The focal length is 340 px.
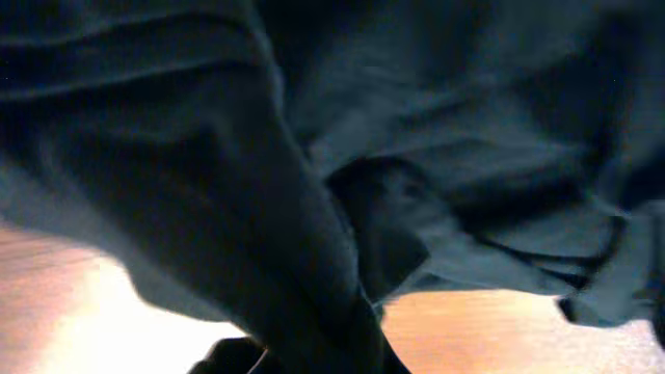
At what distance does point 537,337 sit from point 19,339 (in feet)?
1.22

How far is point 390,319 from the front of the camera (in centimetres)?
19.9

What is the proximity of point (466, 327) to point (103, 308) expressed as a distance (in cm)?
22.7

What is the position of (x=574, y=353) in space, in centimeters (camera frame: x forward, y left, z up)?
(21.2, -15.3, -10.5)

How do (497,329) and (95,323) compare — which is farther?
(95,323)

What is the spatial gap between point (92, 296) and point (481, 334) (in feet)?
0.79

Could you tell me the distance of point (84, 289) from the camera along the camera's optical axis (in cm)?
20.2

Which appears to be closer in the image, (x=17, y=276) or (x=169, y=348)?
(x=17, y=276)

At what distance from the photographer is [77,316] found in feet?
0.74

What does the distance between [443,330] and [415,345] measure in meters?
0.03

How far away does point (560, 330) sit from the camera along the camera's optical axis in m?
0.20

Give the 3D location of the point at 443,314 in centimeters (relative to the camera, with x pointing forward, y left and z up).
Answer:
(19.1, -6.2, -7.2)

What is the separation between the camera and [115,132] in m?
0.12

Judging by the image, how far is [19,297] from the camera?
21.4cm

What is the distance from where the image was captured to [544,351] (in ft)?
0.70

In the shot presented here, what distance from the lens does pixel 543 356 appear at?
0.22 m

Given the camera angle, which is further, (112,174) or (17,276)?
(17,276)
